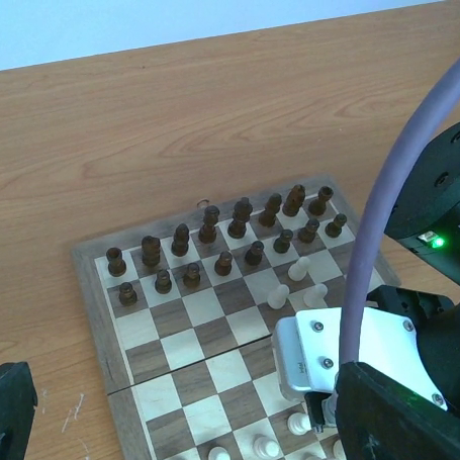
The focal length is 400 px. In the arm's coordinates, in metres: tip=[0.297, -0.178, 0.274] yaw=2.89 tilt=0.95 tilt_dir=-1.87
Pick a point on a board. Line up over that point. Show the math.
Board: at (171, 344)
Spot straight below the gripper: (166, 443)
Offset right in the picture ≈ 0.002 m
Offset up in the picture ≈ 0.076 m
Picture right, in the arm's axes = (cos(yaw), sin(yaw)) = (cos(2.89), sin(2.89)) = (-0.969, 0.249)
Picture up, in the arm's axes = (-sin(yaw), cos(yaw)) = (-0.249, -0.969)
Move = offset right · picture right + offset up · picture up = 0.002 · (-0.969, 0.249) + 0.076 · (-0.249, -0.969) = (-0.021, -0.073) m
Goal = tip + move = (0.297, -0.178) + (-0.021, -0.073) = (0.276, -0.251) m
Distance to move = √((-0.021)² + (-0.073)²) = 0.076 m
Lined up already (within 0.02 m)? 0.076 ≥ 0.02, so no
